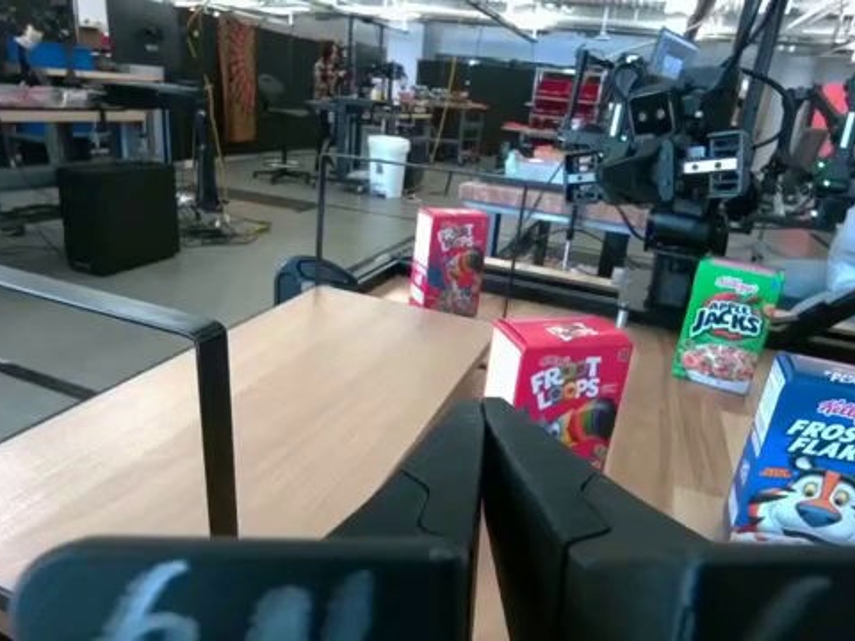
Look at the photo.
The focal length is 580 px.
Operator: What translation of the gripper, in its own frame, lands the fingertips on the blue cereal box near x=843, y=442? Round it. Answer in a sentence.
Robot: The move that takes the tool tip to the blue cereal box near x=843, y=442, in its own frame, is 20cm right, 10cm down and 16cm forward.
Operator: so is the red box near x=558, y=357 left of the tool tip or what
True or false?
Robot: False.
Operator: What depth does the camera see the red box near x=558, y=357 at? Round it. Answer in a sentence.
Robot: Relative to the camera, the red box near x=558, y=357 sits at a depth of 32cm.
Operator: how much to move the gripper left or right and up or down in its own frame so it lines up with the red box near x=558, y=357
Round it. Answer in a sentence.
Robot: Aligning the claw with the red box near x=558, y=357 in the tool frame takes 6cm right and 7cm down.
